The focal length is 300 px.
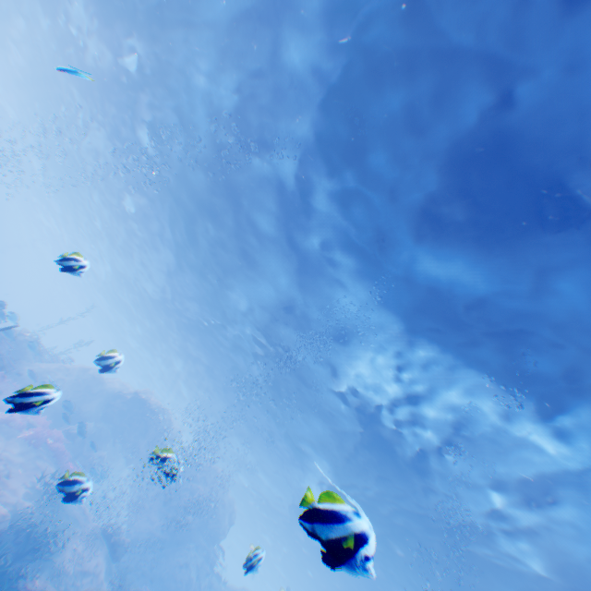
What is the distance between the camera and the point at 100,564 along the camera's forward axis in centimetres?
1341

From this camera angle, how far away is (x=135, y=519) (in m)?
21.7

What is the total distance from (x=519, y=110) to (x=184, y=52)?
42.4 feet

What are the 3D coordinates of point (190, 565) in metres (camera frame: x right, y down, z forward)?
(-7.08, 18.24, 19.95)

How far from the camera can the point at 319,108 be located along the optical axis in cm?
952

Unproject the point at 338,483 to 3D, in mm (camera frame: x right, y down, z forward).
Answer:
(2679, 11725, 18438)

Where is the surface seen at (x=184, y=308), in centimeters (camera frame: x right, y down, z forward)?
(-891, 107, 2366)

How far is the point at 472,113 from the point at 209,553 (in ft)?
97.7

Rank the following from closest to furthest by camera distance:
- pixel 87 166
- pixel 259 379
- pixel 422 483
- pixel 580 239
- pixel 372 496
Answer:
pixel 580 239
pixel 422 483
pixel 372 496
pixel 259 379
pixel 87 166

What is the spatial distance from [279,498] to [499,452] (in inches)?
884

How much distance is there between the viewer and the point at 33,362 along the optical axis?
19203 mm

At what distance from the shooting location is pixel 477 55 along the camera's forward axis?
661 centimetres

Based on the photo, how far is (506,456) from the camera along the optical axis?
33.1 ft

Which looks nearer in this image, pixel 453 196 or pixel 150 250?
pixel 453 196

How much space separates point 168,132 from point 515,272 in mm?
16700

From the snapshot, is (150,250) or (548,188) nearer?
(548,188)

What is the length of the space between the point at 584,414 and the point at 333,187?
983 cm

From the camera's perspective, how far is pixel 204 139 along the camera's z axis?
45.5 ft

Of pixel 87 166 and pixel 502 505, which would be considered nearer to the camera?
pixel 502 505

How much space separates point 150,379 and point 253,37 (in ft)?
140

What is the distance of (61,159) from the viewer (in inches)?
1147

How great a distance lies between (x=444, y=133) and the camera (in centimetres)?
759

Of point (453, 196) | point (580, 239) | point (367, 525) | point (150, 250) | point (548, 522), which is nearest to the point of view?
point (367, 525)
